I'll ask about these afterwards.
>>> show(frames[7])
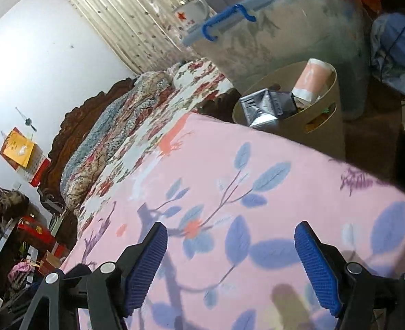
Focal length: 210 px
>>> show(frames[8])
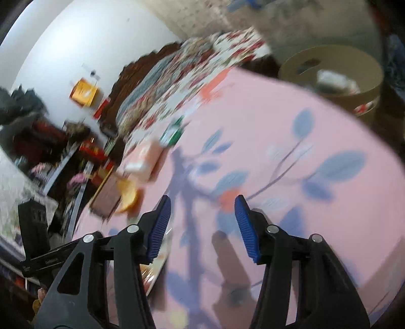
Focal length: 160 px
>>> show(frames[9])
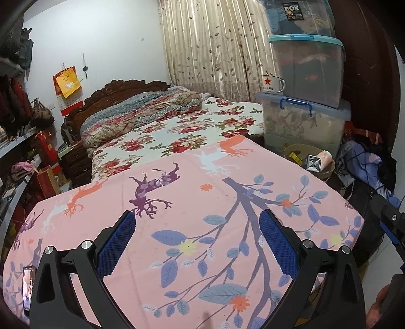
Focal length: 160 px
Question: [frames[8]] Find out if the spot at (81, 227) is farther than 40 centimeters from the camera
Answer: Yes.

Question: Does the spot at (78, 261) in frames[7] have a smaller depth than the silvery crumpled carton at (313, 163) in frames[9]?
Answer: No.

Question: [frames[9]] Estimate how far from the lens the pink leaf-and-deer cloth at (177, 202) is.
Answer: 36.7 centimeters.

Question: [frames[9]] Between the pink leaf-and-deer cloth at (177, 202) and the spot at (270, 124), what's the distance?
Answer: 60.6 centimeters.

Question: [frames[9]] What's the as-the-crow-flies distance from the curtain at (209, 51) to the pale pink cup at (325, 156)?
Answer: 166.4 centimeters.

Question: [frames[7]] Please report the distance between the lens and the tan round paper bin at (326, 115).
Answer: 29.8 centimeters.

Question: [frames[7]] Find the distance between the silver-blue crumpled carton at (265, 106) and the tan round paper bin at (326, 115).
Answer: 12.0 centimeters.

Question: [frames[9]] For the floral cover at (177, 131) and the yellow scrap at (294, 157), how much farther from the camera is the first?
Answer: 60.4 centimeters.

